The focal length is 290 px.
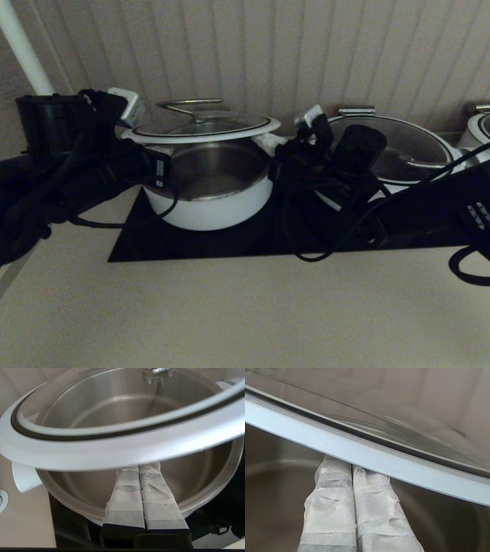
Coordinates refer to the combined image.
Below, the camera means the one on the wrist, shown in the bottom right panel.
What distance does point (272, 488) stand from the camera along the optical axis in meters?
0.37

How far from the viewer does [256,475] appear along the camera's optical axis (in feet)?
1.20

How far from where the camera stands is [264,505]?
1.129 ft

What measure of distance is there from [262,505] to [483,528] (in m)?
0.24

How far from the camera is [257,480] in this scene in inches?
14.31

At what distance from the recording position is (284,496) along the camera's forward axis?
0.37 metres

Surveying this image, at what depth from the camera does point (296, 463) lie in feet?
1.32

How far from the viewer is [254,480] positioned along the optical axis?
361mm

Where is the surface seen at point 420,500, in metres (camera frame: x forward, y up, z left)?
(0.342, -0.047, -0.059)

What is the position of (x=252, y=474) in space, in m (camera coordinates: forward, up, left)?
(0.362, -0.019, 0.151)

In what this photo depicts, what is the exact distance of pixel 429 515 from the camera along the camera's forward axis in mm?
336

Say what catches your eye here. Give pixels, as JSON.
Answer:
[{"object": "tilted-looking lid", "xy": [316, 432]}]
